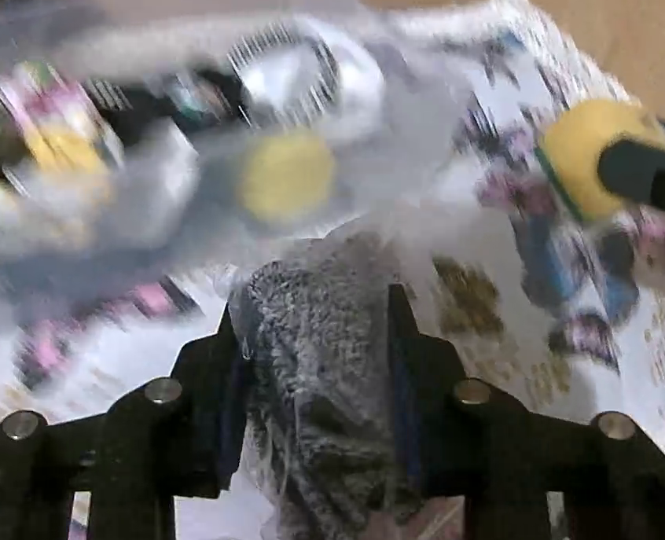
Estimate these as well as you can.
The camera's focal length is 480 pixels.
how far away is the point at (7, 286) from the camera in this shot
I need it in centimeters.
14.8
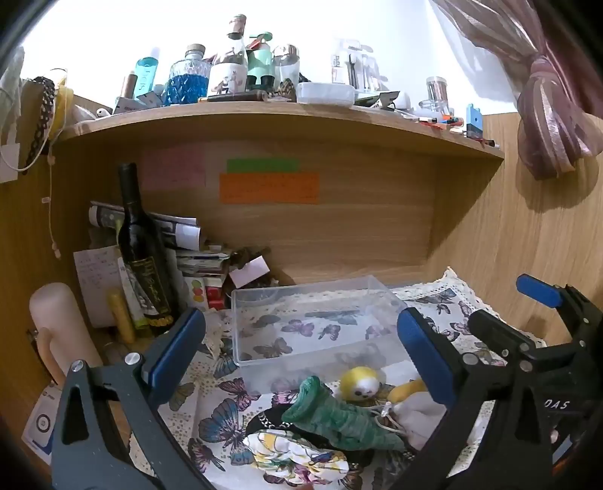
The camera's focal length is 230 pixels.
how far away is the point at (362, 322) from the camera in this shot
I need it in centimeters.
40.2
